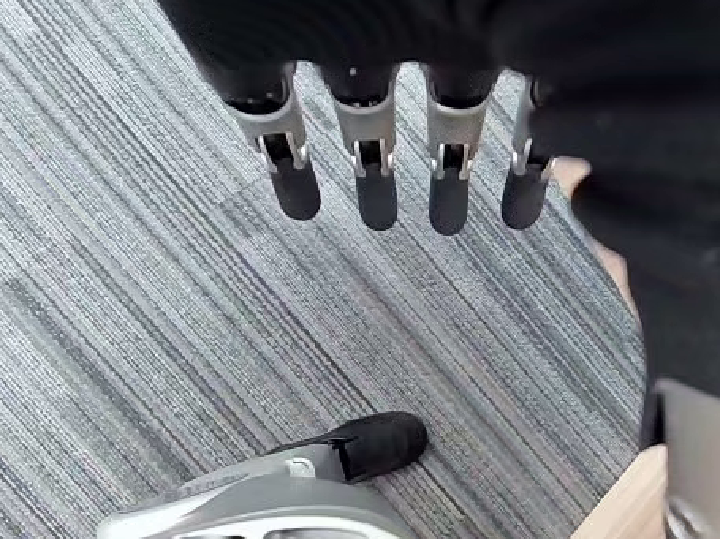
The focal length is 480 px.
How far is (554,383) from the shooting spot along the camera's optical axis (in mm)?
596

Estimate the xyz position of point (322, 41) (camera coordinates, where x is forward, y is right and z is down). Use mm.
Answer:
(75, -5, -33)

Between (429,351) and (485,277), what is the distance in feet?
0.413

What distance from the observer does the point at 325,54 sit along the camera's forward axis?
0.078m

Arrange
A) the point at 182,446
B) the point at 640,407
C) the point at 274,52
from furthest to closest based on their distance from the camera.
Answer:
the point at 640,407
the point at 182,446
the point at 274,52

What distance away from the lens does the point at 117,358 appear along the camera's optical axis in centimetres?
54.6

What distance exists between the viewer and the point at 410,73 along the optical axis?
674 mm

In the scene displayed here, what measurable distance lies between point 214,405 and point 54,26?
468 millimetres

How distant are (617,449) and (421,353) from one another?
0.985 ft

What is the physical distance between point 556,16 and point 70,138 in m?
0.654

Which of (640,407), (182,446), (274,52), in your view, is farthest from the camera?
(640,407)

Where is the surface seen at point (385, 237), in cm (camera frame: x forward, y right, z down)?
(61.6, 3.4, -4.0)

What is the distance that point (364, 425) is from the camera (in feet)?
1.757

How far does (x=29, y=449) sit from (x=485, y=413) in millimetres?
486

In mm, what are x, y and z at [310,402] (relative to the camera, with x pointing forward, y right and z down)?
(557, -56, 154)

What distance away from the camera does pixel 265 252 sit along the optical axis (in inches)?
23.37

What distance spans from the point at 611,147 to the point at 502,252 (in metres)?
0.605

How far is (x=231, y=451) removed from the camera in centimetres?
53.6

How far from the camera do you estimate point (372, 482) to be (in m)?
0.545

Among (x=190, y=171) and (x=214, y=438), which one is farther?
(x=190, y=171)

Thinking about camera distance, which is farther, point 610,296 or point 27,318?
point 610,296

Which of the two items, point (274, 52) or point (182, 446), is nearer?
point (274, 52)

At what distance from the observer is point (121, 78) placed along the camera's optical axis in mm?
620
